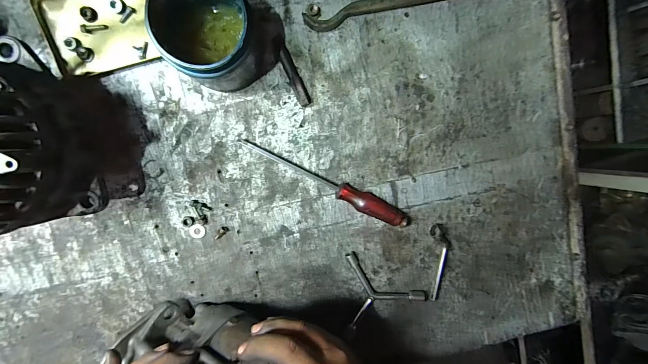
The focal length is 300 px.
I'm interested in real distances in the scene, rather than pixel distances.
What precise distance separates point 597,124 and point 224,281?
1.376m

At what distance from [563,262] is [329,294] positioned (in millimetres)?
353

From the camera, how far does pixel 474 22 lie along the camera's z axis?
37.7 centimetres

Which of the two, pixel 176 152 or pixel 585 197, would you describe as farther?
pixel 585 197

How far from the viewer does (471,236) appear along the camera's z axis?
1.376 feet

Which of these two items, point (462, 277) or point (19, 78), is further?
point (462, 277)

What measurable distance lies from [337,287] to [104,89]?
0.383 meters

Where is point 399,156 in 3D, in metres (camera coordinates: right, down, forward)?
(0.099, -0.034, 0.392)

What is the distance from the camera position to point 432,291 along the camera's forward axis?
420mm

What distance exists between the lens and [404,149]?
39.2 centimetres

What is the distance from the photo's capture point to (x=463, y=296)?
43.0 centimetres

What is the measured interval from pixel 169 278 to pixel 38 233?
0.536 feet

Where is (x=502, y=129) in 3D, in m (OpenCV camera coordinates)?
(0.241, -0.070, 0.400)

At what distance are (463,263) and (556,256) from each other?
0.477ft

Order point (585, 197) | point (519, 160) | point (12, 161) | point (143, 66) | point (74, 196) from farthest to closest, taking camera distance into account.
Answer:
point (585, 197)
point (519, 160)
point (143, 66)
point (74, 196)
point (12, 161)

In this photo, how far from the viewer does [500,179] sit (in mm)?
411

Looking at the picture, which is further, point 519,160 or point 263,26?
point 519,160

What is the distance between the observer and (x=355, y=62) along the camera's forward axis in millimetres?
371

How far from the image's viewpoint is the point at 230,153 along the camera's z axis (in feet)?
1.224

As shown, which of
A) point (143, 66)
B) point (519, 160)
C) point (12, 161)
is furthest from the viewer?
point (519, 160)

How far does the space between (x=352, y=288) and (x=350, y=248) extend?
59 mm

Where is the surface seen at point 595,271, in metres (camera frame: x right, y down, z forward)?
(0.898, 0.296, 0.982)

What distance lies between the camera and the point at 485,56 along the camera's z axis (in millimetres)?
385
